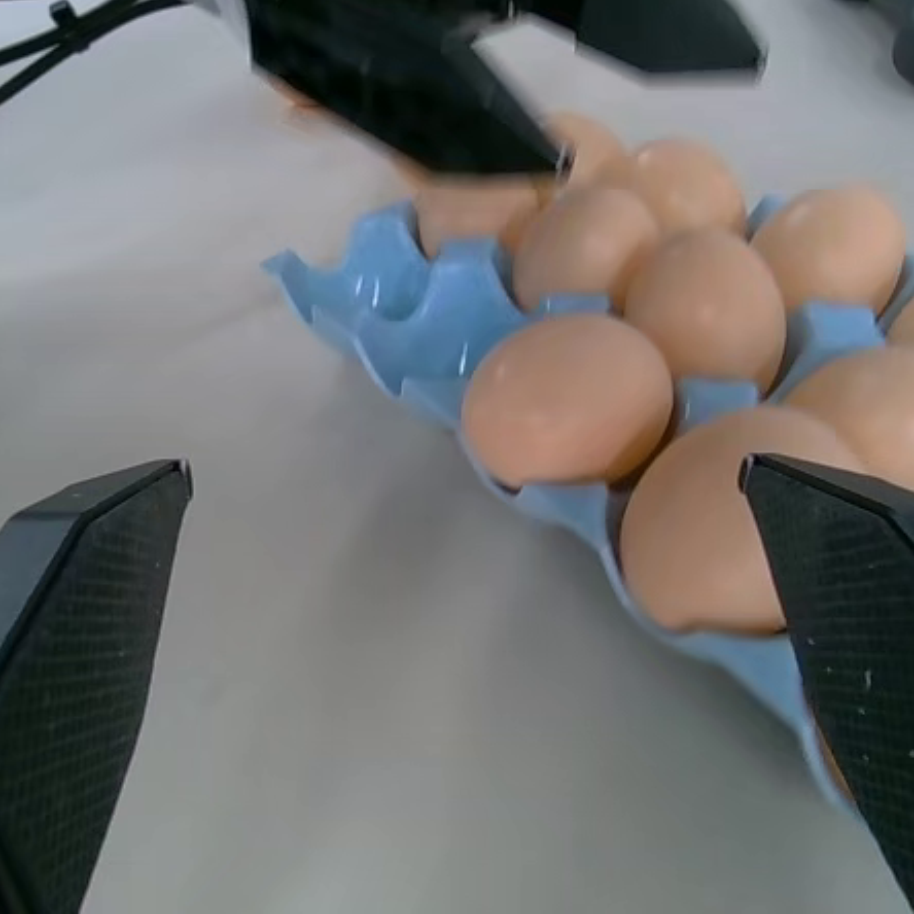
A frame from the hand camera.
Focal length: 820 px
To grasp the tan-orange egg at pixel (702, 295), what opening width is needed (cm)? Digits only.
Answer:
3.9
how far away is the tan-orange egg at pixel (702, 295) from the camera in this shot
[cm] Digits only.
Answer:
20.2
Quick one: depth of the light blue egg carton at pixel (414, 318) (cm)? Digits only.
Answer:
21.5
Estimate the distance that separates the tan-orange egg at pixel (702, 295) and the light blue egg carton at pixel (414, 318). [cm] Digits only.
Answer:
7.3
